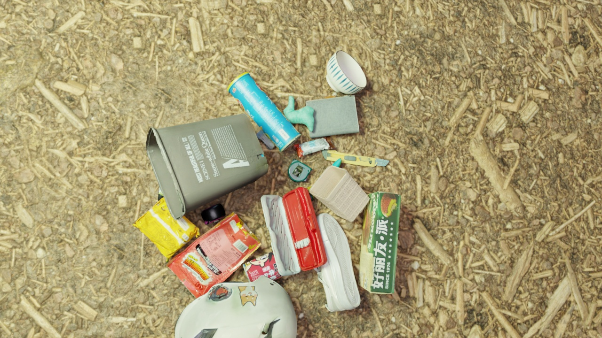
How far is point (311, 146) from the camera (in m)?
1.10
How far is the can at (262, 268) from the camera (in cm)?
105.1
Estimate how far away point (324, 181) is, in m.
1.10
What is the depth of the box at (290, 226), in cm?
103.3
